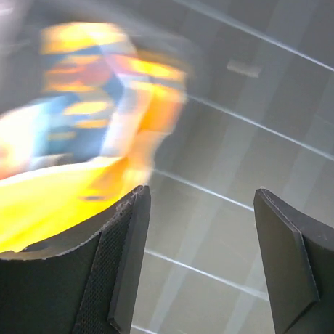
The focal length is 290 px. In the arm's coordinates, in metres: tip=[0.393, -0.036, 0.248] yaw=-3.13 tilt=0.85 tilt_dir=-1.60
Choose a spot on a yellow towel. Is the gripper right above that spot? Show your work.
Yellow towel: pixel (34, 204)
Spot straight below the gripper: (195, 169)
Offset right in the image ≈ -0.174 m
Offset up in the image ≈ -0.033 m
Image right, in the arm's axes = (cos(yaw), sin(yaw)) = (cos(-3.13), sin(-3.13)) = (-1.000, -0.012)
Image up, in the arm's axes = (-sin(yaw), cos(yaw)) = (0.012, -1.000)
Move = offset right · image right + offset up · image up = -0.174 · (-1.000, -0.012) + (-0.033) · (0.012, -1.000) = (0.174, 0.035) m
Goal = tip + move = (0.393, -0.036) + (0.174, 0.035) = (0.567, -0.001) m
Length of the move = √(0.174² + 0.035²) = 0.177 m
Lined up (within 0.02 m)? 0.177 ≥ 0.02, so no
